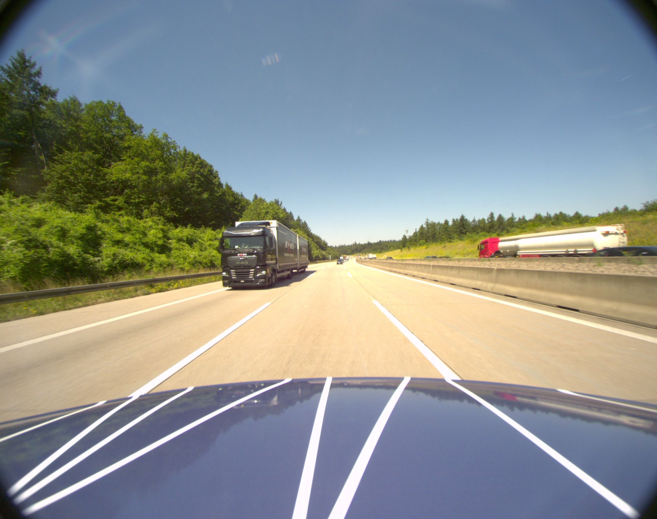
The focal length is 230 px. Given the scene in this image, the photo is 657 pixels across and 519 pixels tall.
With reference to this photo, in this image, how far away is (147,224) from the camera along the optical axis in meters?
20.7

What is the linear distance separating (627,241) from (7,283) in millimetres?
33138

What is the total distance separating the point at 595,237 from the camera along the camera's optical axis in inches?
677

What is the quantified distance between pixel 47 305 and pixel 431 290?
1538cm

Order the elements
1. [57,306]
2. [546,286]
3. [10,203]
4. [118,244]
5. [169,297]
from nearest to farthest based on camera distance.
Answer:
1. [546,286]
2. [57,306]
3. [169,297]
4. [10,203]
5. [118,244]

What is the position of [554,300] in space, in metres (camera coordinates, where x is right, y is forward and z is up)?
(6.42, 6.60, -1.09)

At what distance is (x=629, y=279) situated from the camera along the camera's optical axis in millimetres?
6047

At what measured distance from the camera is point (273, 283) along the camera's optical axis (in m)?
13.3

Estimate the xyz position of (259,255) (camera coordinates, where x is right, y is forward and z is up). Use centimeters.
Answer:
(-366, 1201, 35)

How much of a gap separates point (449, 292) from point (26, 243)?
747 inches

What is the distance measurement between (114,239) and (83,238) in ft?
8.88

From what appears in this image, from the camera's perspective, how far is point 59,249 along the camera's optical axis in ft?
36.9

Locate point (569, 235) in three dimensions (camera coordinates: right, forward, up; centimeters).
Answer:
(2000, 1925, 224)

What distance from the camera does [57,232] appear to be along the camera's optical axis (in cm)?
1234

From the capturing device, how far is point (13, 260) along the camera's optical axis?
9.19m

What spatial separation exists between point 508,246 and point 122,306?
112 ft

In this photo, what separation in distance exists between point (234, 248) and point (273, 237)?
2.34 meters

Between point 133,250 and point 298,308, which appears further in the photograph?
point 133,250

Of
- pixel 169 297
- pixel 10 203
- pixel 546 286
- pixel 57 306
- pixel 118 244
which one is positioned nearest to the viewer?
pixel 546 286

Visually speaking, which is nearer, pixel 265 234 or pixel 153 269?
pixel 265 234

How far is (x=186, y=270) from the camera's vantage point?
20.3 metres

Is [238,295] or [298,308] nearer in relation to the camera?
[298,308]

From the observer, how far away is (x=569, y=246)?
19055mm
